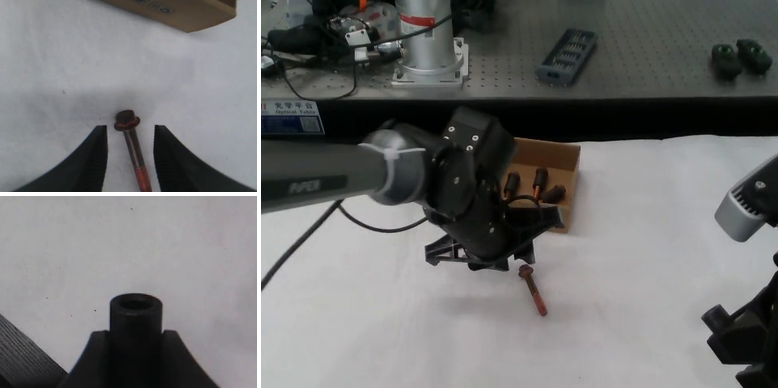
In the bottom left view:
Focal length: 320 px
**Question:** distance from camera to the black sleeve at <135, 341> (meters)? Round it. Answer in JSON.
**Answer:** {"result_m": 0.10}

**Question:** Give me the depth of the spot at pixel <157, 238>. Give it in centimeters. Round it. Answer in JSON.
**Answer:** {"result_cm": 32}

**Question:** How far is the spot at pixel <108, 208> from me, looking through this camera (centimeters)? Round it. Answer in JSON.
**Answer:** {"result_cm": 32}

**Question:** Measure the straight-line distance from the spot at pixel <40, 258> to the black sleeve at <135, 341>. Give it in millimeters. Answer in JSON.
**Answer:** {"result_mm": 246}

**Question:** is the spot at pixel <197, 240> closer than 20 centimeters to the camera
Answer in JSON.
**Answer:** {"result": false}

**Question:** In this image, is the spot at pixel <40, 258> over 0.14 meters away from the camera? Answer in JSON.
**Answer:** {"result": true}

